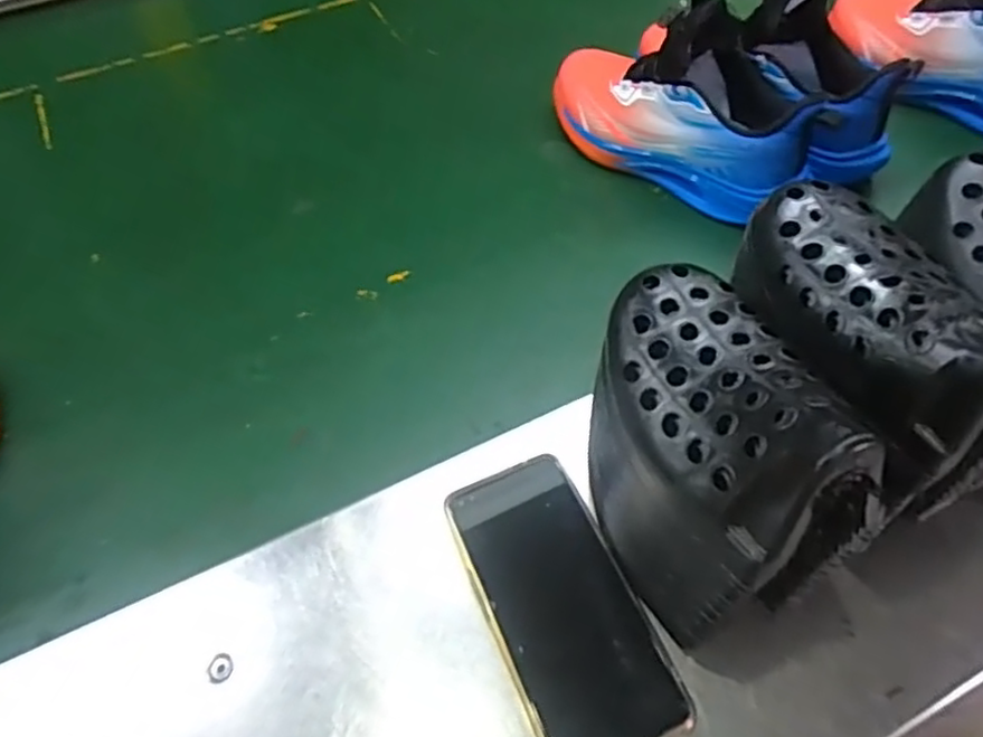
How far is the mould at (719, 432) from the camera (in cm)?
35.5
